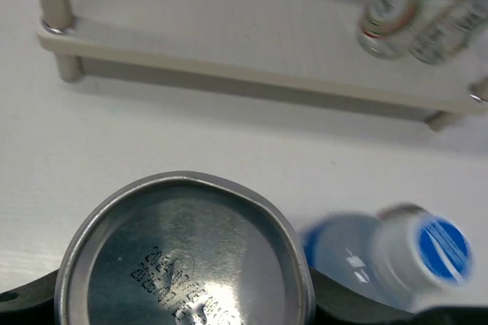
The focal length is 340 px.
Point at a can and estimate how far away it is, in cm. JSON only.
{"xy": [185, 294], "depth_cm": 7.7}
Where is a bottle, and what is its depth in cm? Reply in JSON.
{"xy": [448, 34], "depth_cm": 35.2}
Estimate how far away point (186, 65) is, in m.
0.319
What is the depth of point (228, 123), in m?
0.374
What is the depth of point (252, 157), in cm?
36.6
